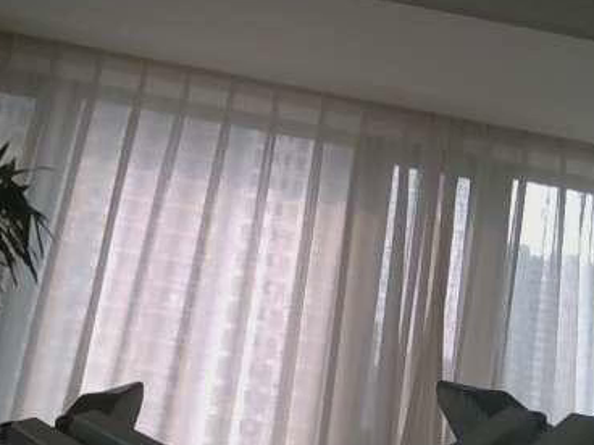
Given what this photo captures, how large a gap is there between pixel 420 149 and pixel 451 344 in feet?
2.685

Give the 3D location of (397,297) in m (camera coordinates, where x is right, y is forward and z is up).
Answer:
(0.398, 2.550, -0.301)

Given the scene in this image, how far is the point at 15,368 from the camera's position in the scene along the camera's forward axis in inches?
90.43

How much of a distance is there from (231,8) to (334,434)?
1555mm

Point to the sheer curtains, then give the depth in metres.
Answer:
(386,291), 2.554 metres

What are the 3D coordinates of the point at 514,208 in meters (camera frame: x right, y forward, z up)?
(0.911, 2.743, 0.055)

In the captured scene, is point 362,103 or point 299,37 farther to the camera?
point 362,103

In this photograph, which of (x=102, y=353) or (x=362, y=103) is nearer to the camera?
(x=102, y=353)

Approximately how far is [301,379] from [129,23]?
4.748 ft

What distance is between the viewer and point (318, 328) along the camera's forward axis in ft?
8.130

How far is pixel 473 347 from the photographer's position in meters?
2.563

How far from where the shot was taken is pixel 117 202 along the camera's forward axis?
8.174 ft

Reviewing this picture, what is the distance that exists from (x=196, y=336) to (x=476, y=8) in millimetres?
1481

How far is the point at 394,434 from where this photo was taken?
2399 mm

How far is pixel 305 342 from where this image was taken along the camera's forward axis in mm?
2457

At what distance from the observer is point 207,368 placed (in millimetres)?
2382

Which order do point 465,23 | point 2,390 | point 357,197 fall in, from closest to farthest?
point 465,23
point 2,390
point 357,197

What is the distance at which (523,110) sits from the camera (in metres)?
2.434
